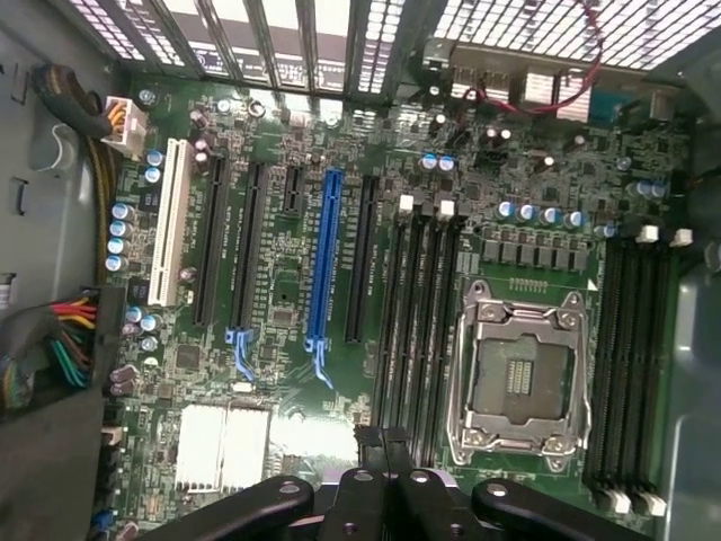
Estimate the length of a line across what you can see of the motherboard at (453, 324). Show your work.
Real size ≈ 30.2 cm
Opposite edges: (127, 302), (668, 340)
Size in the image = √((668 − 127)² + (340 − 302)²) = 542 px
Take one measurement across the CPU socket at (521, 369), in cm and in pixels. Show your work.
Real size ≈ 8.3 cm
Opposite edges: (516, 451), (526, 303)
Size in the image = √((526 − 516)² + (451 − 303)²) = 148 px
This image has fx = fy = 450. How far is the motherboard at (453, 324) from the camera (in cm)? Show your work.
Depth = focal length × real size / size in the image = 450 × 30.2 / 542 = 25.1 cm
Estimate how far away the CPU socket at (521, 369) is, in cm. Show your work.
Depth = focal length × real size / size in the image = 450 × 8.3 / 148 = 25.2 cm
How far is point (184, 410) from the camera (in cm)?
23.2
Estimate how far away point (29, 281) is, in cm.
18.9
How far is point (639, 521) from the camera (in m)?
0.254
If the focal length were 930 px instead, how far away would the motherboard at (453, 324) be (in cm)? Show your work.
Depth = focal length × real size / size in the image = 930 × 30.2 / 542 = 51.8 cm
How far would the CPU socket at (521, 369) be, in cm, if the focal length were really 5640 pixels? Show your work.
Depth = focal length × real size / size in the image = 5640 × 8.3 / 148 = 316.3 cm
